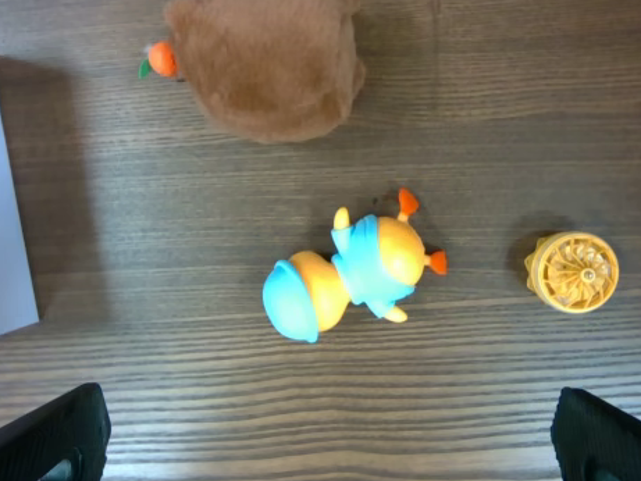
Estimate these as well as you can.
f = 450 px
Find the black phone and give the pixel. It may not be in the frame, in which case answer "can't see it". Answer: can't see it
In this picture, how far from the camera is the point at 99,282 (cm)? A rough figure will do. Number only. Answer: 32
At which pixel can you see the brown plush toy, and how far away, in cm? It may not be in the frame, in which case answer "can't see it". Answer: 263,63, 22 cm
